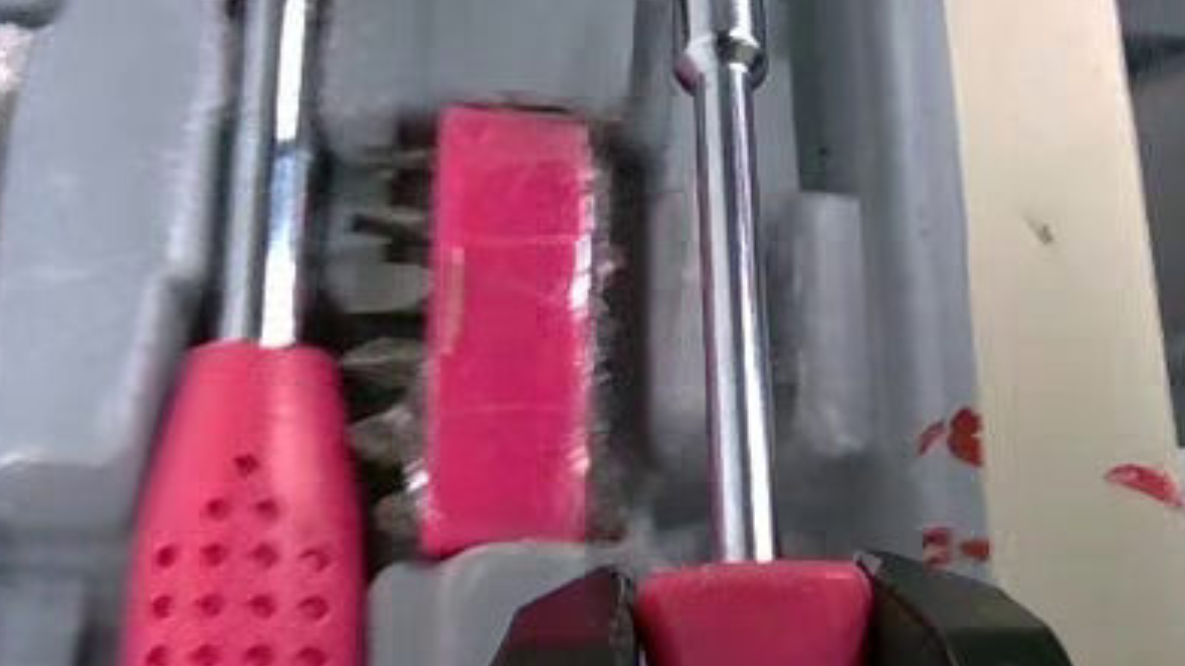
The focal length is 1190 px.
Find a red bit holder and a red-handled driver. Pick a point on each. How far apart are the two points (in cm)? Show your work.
Red bit holder: pixel (505, 317), depth ≈ 11.8 cm
Red-handled driver: pixel (722, 363), depth ≈ 10.8 cm
Gap in the image plane ≈ 2.2 cm
Depth gap = 11.8 - 10.8 = 1.0 cm
Distance = sqrt(gap in the image plane^2 + depth gap^2) = sqrt(2.2^2 + 1.0^2) = 2.4 cm
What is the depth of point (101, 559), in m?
0.115
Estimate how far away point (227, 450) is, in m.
0.112
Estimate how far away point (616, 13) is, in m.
0.128
